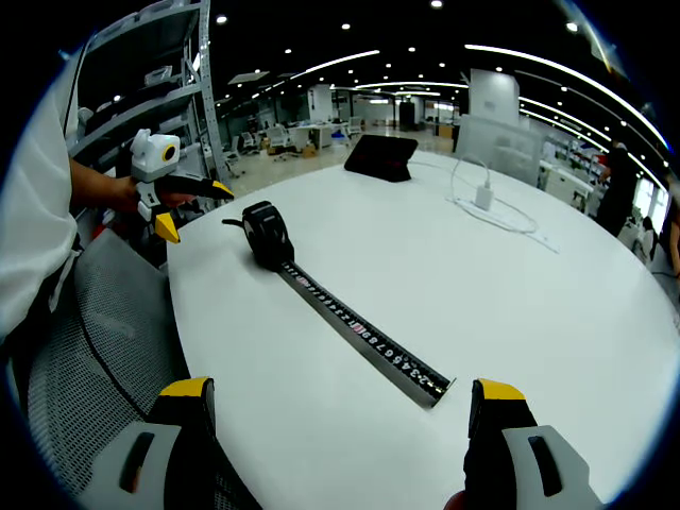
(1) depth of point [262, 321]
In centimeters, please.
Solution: 22.6cm.
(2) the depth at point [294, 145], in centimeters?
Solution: 376.2cm.
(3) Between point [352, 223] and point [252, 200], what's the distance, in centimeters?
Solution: 27.8cm.
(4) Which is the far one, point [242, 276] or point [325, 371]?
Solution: Point [242, 276].
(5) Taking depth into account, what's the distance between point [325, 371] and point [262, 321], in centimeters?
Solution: 8.9cm.
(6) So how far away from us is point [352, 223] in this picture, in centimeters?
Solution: 36.7cm.
